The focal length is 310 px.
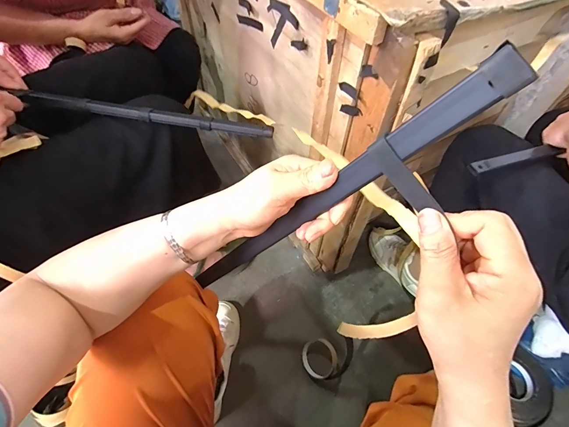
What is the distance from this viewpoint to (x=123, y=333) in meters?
0.328

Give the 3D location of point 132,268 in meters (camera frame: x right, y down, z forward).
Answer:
(-0.135, 0.049, 0.280)

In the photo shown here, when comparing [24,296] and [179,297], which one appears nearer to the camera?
[24,296]

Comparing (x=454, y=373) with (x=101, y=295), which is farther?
(x=101, y=295)

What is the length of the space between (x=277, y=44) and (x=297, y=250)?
20.45 inches

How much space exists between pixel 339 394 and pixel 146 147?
616mm

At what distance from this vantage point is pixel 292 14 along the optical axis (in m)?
0.491

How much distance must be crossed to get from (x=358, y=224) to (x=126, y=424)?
486 mm

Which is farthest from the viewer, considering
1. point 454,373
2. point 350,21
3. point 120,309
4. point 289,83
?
point 289,83

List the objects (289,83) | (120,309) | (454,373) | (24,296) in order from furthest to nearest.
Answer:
1. (289,83)
2. (120,309)
3. (24,296)
4. (454,373)

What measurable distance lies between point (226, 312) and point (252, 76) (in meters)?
0.541

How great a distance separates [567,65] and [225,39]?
787 mm

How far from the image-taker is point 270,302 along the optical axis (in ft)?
2.613

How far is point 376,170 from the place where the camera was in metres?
0.215

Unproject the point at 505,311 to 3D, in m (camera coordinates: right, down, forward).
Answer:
(0.122, 0.054, 0.174)

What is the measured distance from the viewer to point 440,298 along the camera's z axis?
184 millimetres

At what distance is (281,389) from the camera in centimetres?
67.7

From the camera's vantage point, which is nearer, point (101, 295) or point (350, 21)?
point (101, 295)

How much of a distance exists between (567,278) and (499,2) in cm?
37.8

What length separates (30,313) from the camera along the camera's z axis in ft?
0.805

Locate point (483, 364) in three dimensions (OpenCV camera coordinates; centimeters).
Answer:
(11.3, 8.6, 17.9)

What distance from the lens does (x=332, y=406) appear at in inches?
26.08

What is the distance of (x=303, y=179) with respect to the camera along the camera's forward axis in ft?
0.778
